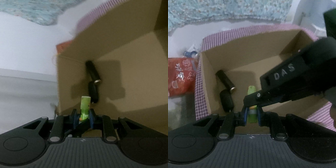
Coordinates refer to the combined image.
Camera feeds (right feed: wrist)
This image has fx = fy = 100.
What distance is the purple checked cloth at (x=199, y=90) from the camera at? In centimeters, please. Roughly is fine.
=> 27 cm
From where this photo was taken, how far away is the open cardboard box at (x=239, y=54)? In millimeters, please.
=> 259 mm
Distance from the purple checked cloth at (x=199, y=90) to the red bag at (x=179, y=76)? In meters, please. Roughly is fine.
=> 0.40 m
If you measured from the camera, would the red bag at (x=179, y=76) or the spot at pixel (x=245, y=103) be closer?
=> the spot at pixel (x=245, y=103)
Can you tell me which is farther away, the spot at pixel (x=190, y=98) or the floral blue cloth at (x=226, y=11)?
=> the spot at pixel (x=190, y=98)
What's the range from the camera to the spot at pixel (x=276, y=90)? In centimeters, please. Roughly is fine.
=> 9 cm
